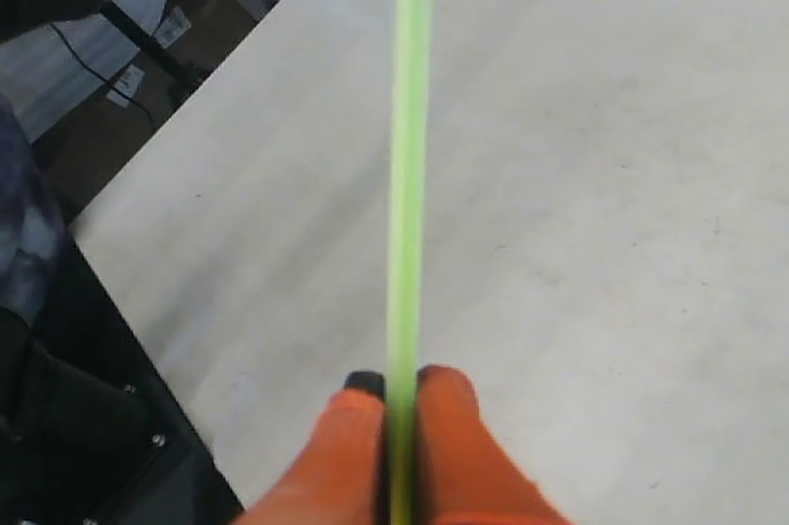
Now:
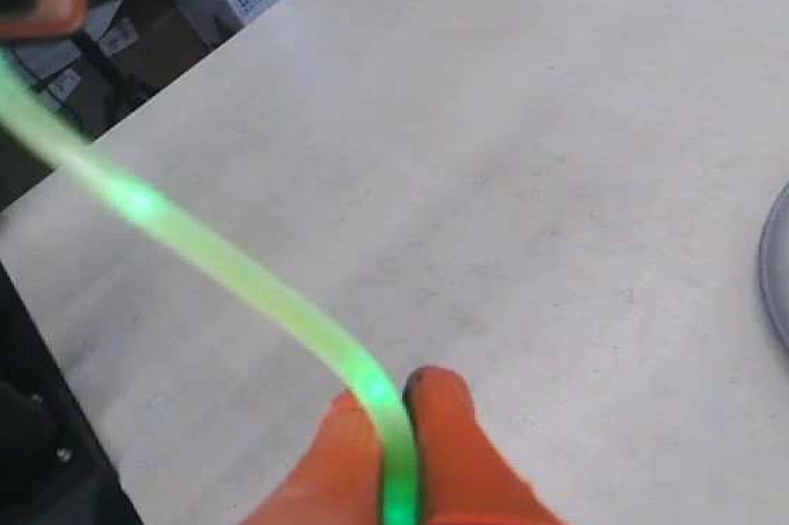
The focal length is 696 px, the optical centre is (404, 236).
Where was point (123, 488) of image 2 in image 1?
[218, 468]
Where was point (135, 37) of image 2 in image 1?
[188, 25]
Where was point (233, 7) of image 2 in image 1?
out of view
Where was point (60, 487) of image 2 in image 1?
[158, 471]
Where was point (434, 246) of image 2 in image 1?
[496, 195]
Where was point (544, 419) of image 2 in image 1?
[630, 367]
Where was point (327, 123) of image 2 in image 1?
[377, 81]
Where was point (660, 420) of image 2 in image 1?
[760, 358]
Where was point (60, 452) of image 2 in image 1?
[155, 438]
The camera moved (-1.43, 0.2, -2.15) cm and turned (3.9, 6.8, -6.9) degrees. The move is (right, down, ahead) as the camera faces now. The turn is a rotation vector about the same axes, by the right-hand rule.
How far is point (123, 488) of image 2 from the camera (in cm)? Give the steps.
Match in image 1: (218, 468)
Lens distortion: small
Corrected for the turn = (218, 468) rotated by (-3.9, -6.8, 6.9) degrees = (88, 502)
Parallax in x = 88 - 123 = -35 px
Pixels from centre = 88 - 404 = -316 px
Depth = (focal length × move right - pixels from centre × move ahead) / parallax = (696 × (-1.43) - (-316) × (-2.15)) / (-35) = (-995.28 - 679.4) / (-35) = -1674.68 / (-35) = 47.8 cm
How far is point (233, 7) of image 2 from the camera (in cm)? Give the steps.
Match in image 1: out of view, so can't triangulate
Depth by eye ≈ 167.9 cm
